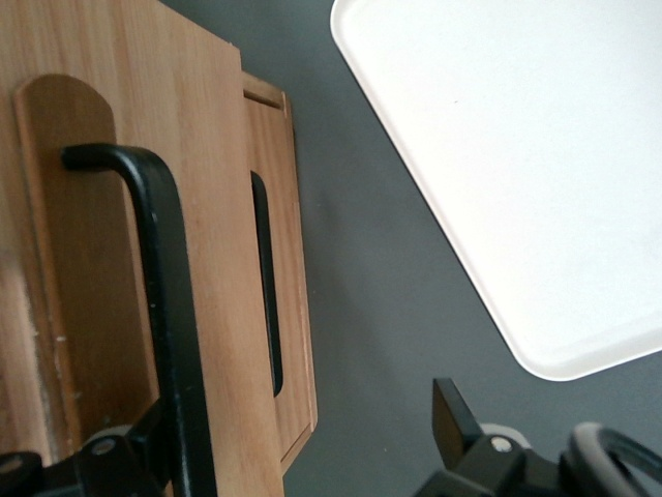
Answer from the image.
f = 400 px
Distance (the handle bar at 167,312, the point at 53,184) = 5.9 centimeters.
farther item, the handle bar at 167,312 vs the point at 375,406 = The point at 375,406.
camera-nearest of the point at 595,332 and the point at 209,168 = The point at 209,168.
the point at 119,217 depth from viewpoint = 15.0 centimeters.
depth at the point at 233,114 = 23.0 centimeters.
